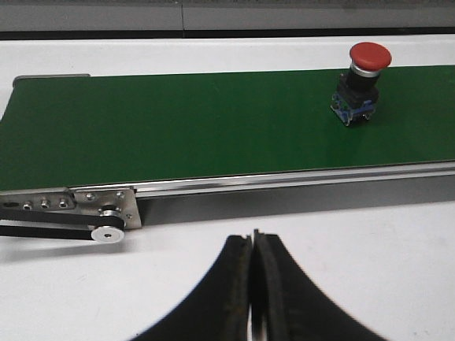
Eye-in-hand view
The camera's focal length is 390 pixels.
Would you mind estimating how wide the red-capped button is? The span of the red-capped button from edge to edge is 3.4 cm.
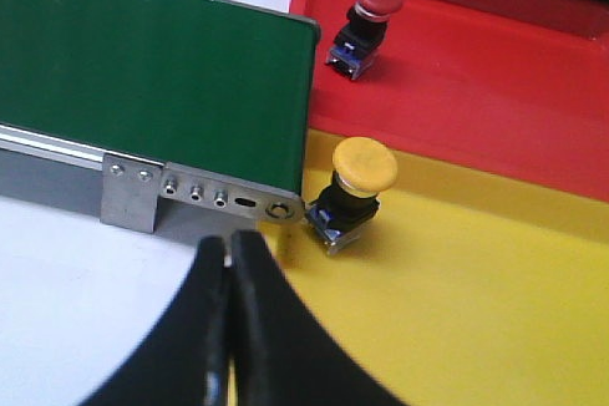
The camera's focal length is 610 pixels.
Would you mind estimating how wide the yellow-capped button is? The span of the yellow-capped button from edge to edge is 3.6 cm.
